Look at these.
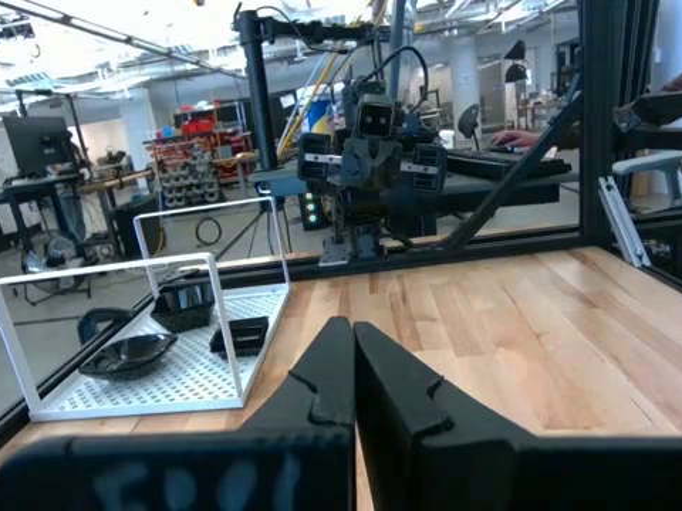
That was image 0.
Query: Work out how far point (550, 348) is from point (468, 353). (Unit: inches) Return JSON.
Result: {"value_in": 2.4}
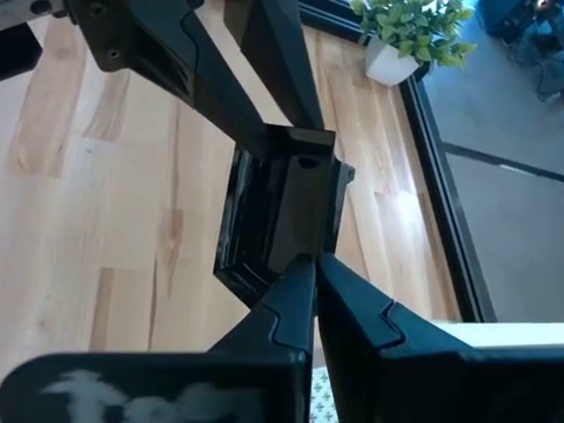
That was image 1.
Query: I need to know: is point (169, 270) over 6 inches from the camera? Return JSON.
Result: {"value": true}
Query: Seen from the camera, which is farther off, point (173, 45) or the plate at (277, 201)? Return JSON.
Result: {"value": "plate at (277, 201)"}
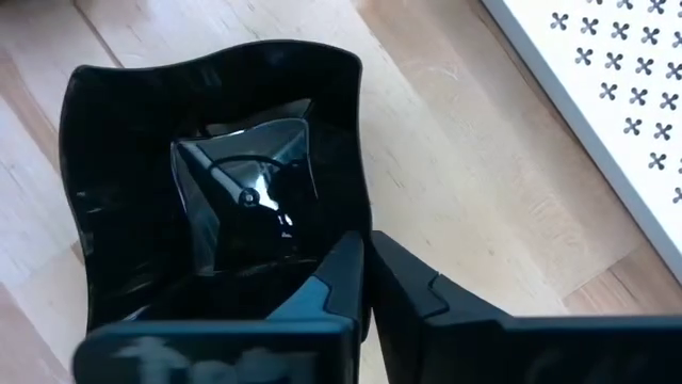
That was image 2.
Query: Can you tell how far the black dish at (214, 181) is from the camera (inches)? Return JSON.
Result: {"value_in": 5.1}
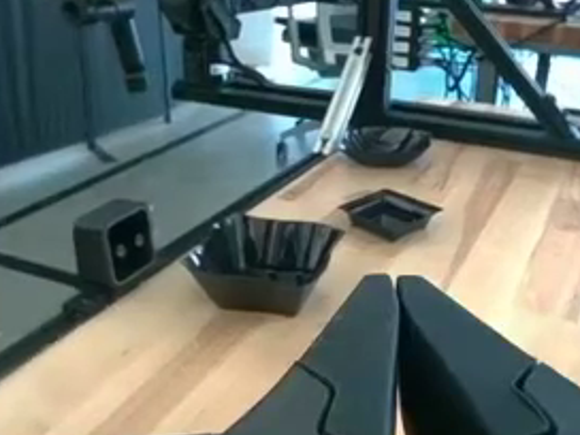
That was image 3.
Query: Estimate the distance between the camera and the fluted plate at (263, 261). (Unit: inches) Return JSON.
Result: {"value_in": 18.8}
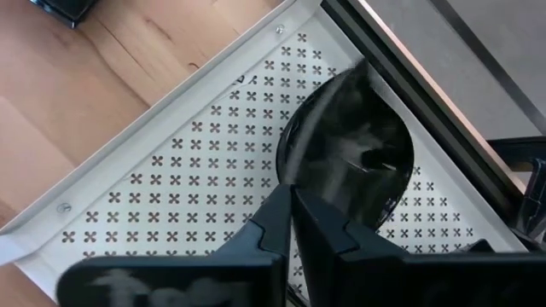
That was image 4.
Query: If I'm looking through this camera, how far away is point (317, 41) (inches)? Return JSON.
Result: {"value_in": 7.7}
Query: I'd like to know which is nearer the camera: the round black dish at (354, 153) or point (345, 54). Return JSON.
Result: {"value": "round black dish at (354, 153)"}
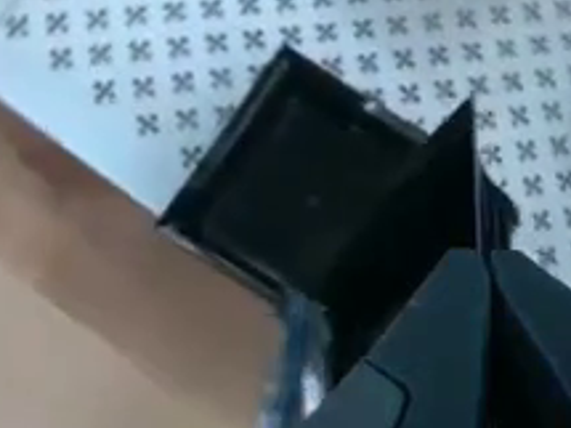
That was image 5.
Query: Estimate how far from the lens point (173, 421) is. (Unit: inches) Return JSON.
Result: {"value_in": 9.9}
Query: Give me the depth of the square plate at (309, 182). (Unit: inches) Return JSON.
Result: {"value_in": 9.8}
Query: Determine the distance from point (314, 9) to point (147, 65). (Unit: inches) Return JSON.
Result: {"value_in": 2.1}
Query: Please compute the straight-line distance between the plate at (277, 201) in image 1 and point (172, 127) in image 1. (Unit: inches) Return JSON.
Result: {"value_in": 12.0}
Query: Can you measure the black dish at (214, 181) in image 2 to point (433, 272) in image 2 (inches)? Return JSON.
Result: {"value_in": 3.4}
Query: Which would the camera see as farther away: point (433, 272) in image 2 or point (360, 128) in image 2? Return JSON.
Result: {"value": "point (360, 128) in image 2"}
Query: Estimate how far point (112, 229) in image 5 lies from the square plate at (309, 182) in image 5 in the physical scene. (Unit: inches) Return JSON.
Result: {"value_in": 2.3}
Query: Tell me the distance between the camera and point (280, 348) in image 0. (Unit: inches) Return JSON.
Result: {"value_in": 17.2}
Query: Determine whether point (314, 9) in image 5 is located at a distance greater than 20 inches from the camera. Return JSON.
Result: {"value": false}
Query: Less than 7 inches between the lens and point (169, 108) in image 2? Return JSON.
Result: {"value": true}
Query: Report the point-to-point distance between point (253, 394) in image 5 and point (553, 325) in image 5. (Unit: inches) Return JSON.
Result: {"value_in": 7.1}
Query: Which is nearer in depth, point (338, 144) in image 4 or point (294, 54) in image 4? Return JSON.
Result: {"value": "point (338, 144) in image 4"}
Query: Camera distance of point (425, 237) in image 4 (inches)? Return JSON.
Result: {"value_in": 7.9}
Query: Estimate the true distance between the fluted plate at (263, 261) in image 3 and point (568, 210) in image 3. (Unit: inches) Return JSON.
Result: {"value_in": 11.3}
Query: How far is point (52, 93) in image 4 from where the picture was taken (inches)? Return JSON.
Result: {"value_in": 6.4}
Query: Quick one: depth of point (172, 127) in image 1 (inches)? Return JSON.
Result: {"value_in": 16.3}
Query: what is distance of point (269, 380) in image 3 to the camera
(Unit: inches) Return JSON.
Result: {"value_in": 15.0}
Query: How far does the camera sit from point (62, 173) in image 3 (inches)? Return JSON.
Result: {"value_in": 122.0}
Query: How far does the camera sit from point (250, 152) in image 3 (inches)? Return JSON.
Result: {"value_in": 132.7}
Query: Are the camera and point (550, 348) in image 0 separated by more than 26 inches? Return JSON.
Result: {"value": false}
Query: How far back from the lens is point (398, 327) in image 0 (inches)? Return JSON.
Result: {"value_in": 17.1}
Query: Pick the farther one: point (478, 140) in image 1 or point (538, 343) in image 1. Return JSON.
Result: {"value": "point (478, 140) in image 1"}
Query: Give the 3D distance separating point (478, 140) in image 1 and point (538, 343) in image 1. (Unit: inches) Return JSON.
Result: {"value_in": 90.4}
